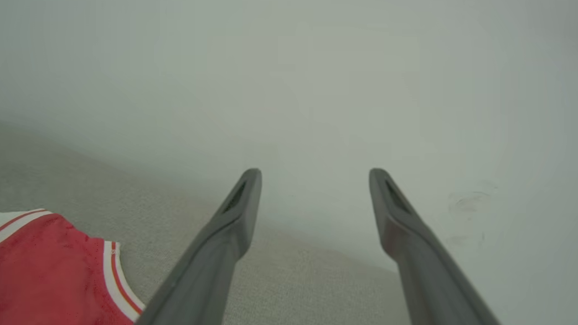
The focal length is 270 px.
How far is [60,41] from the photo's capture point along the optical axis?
0.603 m

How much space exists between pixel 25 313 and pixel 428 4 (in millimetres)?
634

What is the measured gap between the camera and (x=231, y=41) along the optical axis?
530 millimetres

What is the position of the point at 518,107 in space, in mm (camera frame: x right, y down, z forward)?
(431, -104, 464)

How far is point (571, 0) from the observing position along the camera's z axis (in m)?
0.393

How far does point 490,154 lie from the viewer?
1.637 ft

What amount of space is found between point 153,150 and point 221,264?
2.086ft

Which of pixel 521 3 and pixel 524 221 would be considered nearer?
pixel 521 3

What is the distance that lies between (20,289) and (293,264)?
0.905ft

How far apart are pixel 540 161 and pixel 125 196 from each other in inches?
29.13

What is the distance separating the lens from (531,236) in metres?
0.533

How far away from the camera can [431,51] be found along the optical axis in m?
0.465

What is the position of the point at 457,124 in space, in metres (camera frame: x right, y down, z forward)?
(0.326, -0.074, 0.494)

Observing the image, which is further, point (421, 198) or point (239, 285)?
point (421, 198)

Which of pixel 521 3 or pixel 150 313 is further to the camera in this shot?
pixel 521 3

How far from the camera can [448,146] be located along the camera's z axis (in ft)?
1.675

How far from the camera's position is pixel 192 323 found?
2.42 inches
